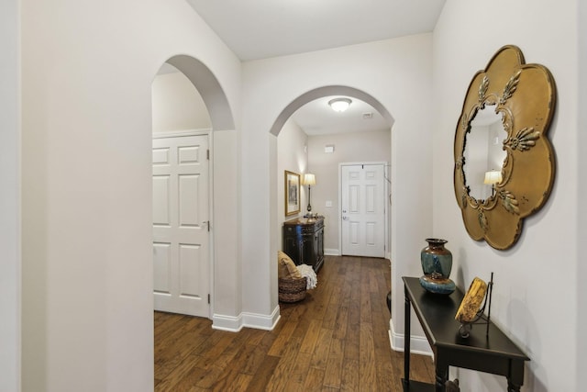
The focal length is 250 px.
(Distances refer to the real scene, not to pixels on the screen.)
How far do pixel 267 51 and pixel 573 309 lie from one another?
2.70m

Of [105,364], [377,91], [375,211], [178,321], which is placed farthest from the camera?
[375,211]

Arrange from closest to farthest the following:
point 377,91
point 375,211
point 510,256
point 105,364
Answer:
point 510,256
point 105,364
point 377,91
point 375,211

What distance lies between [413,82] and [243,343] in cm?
282

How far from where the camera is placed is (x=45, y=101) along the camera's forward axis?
0.99m

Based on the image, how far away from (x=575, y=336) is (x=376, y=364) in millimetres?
1642

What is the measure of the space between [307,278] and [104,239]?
2.61 m

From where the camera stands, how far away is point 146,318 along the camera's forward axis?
1.45 m

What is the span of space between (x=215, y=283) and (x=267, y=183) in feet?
3.83

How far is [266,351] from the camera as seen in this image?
2203 mm

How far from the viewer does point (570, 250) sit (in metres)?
0.73

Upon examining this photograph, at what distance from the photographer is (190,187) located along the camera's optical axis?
2.82m

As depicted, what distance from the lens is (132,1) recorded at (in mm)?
1396

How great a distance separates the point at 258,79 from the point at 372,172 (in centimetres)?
364

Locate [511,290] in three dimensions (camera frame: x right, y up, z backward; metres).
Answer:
(0.89, -0.39, -1.02)

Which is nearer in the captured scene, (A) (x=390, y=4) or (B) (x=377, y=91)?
(A) (x=390, y=4)

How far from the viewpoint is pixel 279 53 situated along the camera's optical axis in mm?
2508

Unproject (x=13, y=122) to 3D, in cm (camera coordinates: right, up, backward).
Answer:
(-82, 22, -74)

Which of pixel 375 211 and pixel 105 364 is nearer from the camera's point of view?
pixel 105 364

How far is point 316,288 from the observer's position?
12.1 feet

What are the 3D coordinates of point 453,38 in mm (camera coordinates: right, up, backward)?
(1072, 1056, -1681)

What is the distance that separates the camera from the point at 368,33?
2.20 m

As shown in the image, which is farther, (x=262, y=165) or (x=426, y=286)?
(x=262, y=165)
